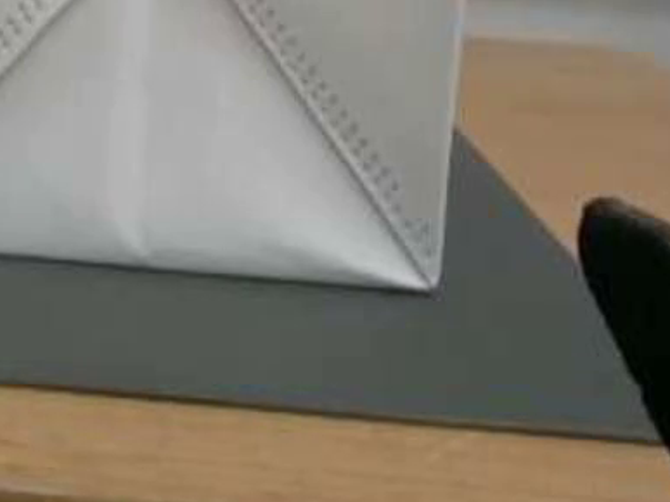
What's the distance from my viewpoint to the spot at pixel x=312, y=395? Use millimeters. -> 208 millimeters
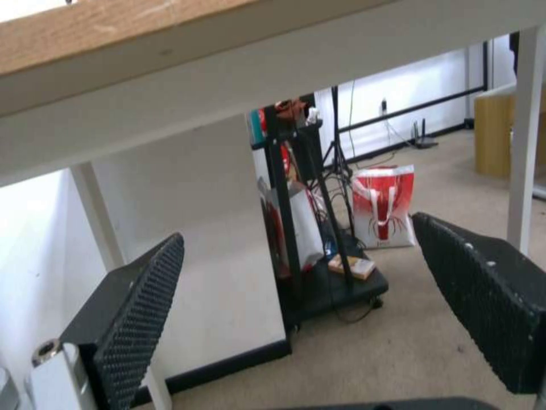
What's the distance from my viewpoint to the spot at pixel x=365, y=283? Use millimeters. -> 1098 millimeters
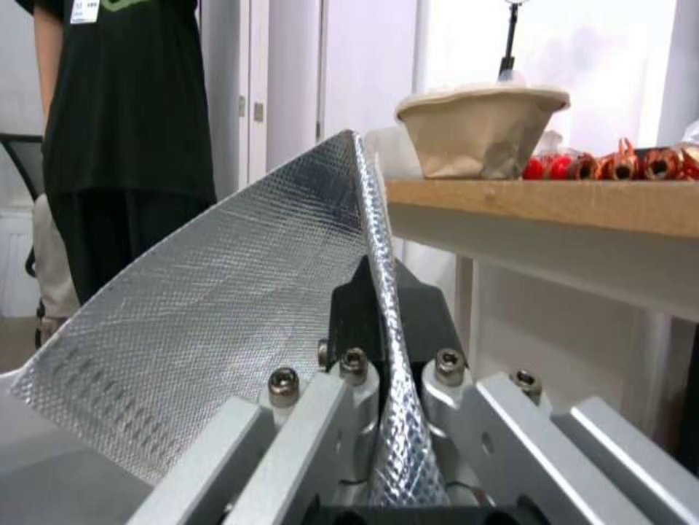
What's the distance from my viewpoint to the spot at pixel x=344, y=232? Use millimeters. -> 193 millimeters
